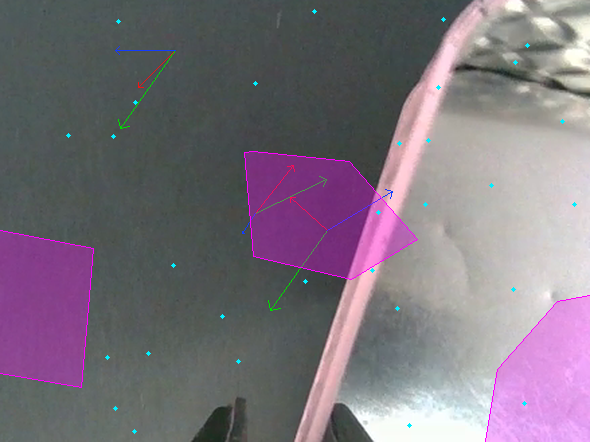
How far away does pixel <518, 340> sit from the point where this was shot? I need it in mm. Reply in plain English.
Pixel <518, 340> appears at a camera distance of 112 mm.

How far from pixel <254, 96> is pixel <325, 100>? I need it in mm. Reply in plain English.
The segment joining pixel <325, 100> and pixel <254, 96> has a length of 16 mm.

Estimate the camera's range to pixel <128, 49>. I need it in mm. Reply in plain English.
Looking through the camera, pixel <128, 49> is about 125 mm away.

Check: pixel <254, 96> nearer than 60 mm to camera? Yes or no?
no

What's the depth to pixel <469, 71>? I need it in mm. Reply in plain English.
The scene depth at pixel <469, 71> is 113 mm.

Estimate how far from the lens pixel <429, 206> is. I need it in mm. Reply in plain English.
In camera coordinates, pixel <429, 206> has a depth of 114 mm.

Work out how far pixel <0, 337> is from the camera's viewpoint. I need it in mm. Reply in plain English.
From the lens, pixel <0, 337> is about 129 mm away.

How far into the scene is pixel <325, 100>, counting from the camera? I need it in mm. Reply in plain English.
The estimated depth of pixel <325, 100> from the camera is 120 mm.

